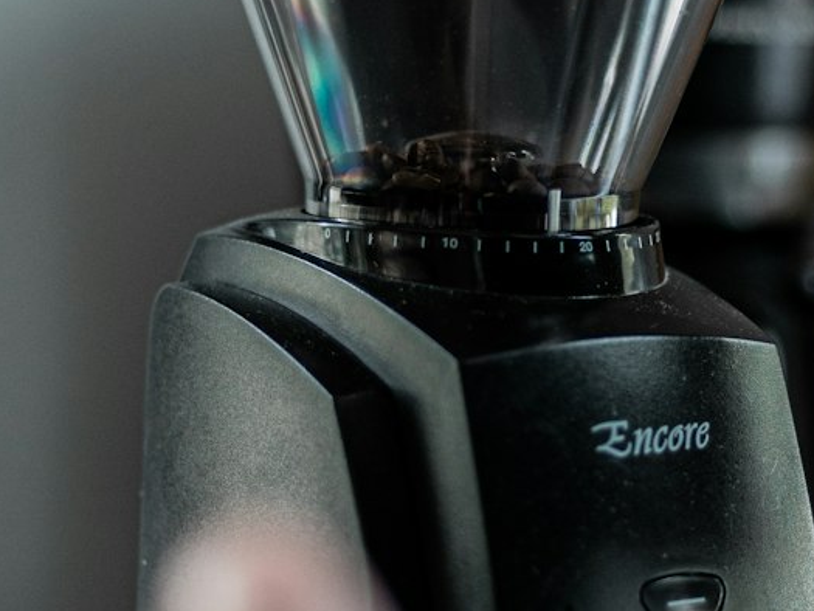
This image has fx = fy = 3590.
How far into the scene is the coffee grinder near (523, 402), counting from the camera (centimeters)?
69.9 centimeters.

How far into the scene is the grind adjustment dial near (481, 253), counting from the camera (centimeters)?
Roughly 72.9 centimeters.

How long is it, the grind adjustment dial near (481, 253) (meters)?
Probably 0.084 meters.

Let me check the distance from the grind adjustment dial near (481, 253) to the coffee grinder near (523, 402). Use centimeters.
Somewhere around 4.2 centimeters.

